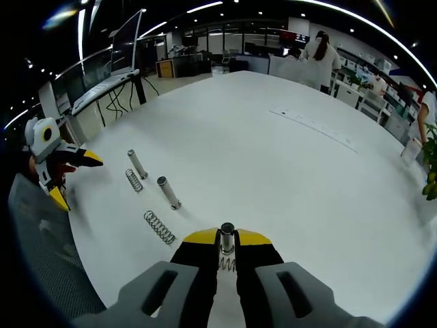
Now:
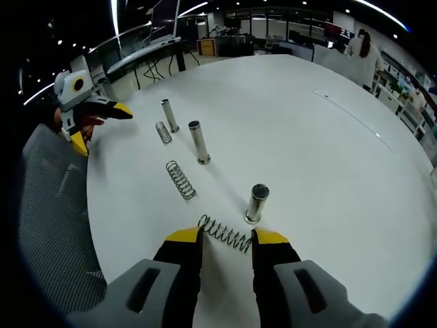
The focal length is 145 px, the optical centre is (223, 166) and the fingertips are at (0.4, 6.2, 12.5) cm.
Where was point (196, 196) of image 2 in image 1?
[176, 240]
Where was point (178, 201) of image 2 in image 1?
[161, 245]
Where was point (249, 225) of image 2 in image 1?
[225, 255]
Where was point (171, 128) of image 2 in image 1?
[140, 175]
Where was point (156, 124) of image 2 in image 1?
[126, 172]
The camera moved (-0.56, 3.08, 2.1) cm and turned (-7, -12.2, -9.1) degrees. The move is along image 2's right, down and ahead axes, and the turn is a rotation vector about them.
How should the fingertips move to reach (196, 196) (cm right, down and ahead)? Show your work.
Same point in image 1: (176, 240)
Lens distortion: too large to triangulate
Estimated depth ≈ 15.5 cm
Right of the camera = (x - centre x) × depth / focal length = (196 - 223) × 15.5 / 145 = -2.9 cm
Down from the camera = (y - centre y) × depth / focal length = (196 - 166) × 15.5 / 145 = 3.2 cm
From the fingertips = (right, down, depth) - fingertips = (-2.9, 3.2, 15.5) - (0.4, 6.2, 12.5) = (-3.3, -3.0, 3.0) cm
Between the fingers? no
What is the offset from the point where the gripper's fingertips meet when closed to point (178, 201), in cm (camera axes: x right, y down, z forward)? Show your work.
Same point in image 1: (161, 245)
Lens distortion: too large to triangulate
Estimated depth ≈ 15.2 cm
Right of the camera ≈ -5.0 cm
Down from the camera ≈ 3.9 cm
From the fingertips = (right, down, depth) - fingertips = (-5.0, 3.9, 15.2) - (0.4, 6.2, 12.5) = (-5.4, -2.3, 2.7) cm
Between the fingers? no
